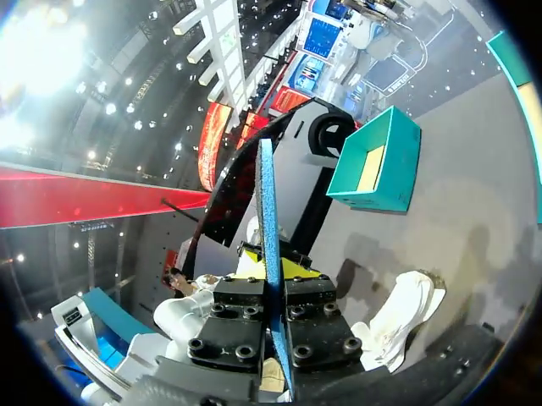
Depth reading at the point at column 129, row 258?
522 cm or so.
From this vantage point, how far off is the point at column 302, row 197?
Maybe 276 cm.
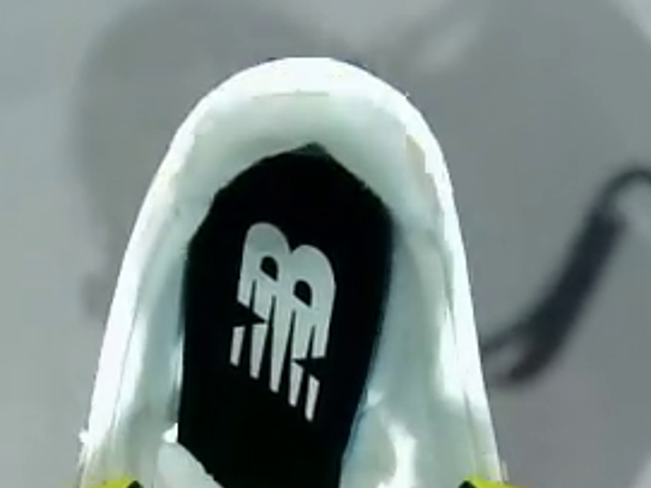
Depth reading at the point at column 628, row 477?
20 cm or so.
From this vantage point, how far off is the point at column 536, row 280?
Maybe 20 cm.
